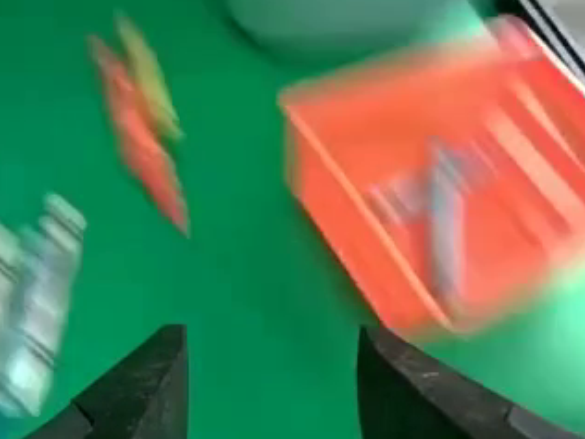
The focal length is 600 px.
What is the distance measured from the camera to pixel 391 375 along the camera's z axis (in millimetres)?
89

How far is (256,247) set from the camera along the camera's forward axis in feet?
0.940

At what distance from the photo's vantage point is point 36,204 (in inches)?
10.56

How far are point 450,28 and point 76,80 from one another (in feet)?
0.786

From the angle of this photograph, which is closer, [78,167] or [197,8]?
[78,167]

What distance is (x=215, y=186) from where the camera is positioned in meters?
0.300

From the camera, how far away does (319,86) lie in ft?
1.160

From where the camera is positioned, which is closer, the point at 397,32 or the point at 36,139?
the point at 36,139

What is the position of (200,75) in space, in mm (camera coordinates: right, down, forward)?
(-52, -80, 337)

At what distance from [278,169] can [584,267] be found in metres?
0.168

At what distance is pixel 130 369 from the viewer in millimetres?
82

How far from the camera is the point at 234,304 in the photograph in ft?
0.880

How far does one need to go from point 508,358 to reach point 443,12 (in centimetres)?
21.2

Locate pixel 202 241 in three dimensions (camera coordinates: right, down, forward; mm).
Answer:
(-43, 11, 281)

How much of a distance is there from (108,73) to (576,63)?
285mm

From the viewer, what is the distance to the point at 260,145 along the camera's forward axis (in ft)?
1.051

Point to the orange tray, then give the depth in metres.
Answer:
[474,169], 0.342 metres

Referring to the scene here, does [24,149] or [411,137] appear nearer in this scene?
[24,149]
